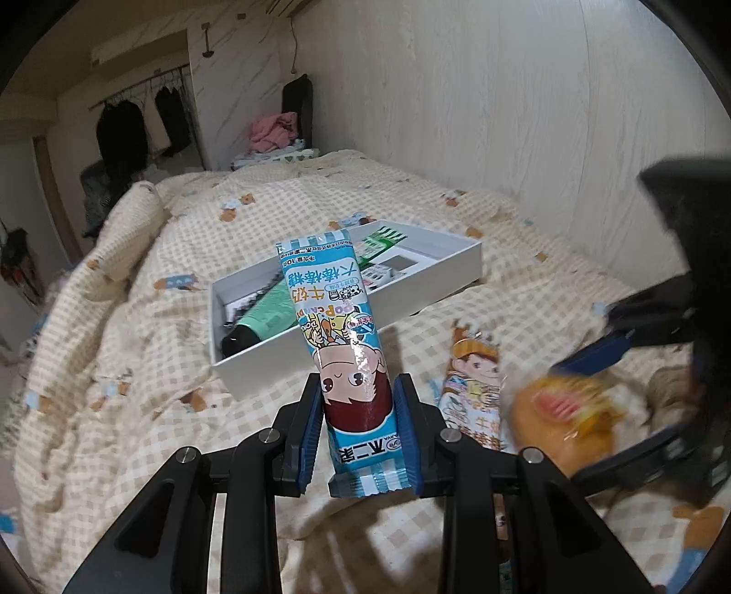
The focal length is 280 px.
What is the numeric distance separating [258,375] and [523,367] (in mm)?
187

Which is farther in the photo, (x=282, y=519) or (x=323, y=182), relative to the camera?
(x=323, y=182)

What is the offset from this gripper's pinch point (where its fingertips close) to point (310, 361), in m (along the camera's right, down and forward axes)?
(-0.036, 0.002, 0.078)

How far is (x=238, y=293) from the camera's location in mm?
345

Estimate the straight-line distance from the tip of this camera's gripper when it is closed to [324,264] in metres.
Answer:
0.061

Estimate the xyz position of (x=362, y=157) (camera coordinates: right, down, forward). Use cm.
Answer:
(1.5, -61.0, 99.2)

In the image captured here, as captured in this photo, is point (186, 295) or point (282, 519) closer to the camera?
point (282, 519)

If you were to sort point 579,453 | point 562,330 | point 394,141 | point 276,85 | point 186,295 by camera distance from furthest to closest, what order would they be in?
point 276,85
point 394,141
point 186,295
point 562,330
point 579,453

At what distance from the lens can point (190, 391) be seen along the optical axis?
0.193 meters

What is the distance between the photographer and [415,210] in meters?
0.417

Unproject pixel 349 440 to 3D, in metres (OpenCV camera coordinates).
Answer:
(-0.003, 0.050, 0.102)

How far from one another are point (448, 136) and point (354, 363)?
0.888m

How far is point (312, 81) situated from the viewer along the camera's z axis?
121.0cm

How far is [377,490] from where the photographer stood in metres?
0.094

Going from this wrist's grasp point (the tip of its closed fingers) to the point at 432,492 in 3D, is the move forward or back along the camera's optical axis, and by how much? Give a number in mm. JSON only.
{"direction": "back", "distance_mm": 66}

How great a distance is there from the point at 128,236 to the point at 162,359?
45.9 centimetres

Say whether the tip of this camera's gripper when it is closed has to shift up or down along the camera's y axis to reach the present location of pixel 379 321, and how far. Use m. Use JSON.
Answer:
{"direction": "up", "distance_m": 0.027}

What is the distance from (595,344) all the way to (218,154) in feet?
7.434

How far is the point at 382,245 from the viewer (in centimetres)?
30.0

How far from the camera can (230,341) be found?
20.9 cm

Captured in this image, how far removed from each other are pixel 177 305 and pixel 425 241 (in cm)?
33.2

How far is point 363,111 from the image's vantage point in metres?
1.010

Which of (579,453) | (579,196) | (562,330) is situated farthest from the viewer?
(579,196)

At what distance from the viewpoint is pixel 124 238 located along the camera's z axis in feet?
1.477

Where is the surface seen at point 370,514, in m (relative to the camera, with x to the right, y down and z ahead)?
(0.006, 0.095, 0.107)

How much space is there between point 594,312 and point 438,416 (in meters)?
0.298

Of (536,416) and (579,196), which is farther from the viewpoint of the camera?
(579,196)
